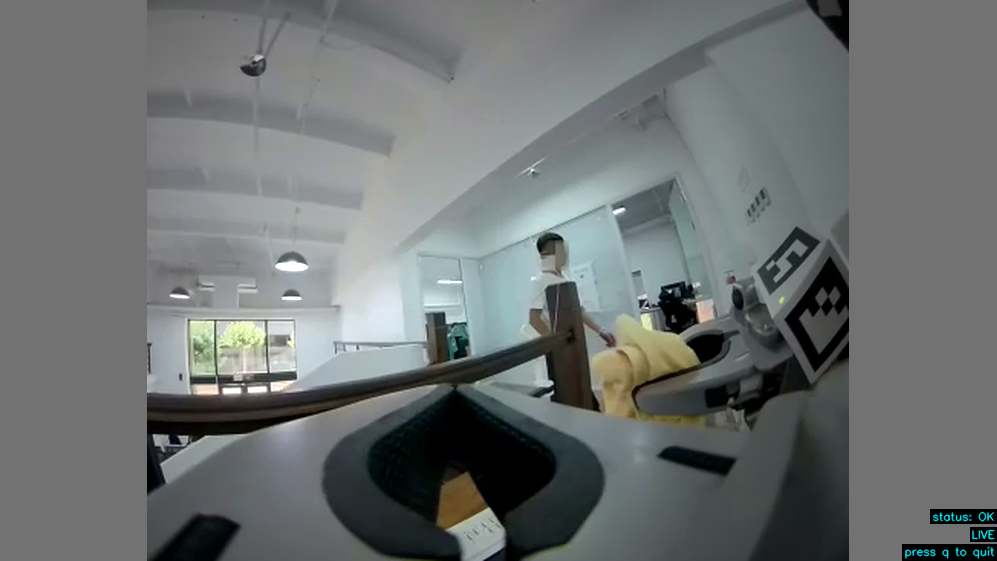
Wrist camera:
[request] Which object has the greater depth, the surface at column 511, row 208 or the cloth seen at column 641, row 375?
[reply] That would be the surface at column 511, row 208.
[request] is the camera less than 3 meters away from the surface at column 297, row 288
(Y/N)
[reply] N
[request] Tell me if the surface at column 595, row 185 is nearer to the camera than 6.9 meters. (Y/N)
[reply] Y
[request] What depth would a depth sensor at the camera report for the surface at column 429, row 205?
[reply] I'd say 2.10 meters.
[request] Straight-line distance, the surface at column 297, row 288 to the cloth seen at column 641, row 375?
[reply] Just about 6.69 meters.
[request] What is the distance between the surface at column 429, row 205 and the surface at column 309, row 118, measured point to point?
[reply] Around 2.04 meters.
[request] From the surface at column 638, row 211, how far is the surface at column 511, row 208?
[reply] I'd say 2.87 meters.
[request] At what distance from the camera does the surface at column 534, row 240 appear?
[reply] It's 3.60 meters away.
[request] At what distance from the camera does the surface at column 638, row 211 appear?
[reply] Approximately 4.58 meters.
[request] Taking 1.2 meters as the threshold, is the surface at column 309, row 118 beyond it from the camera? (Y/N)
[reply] Y
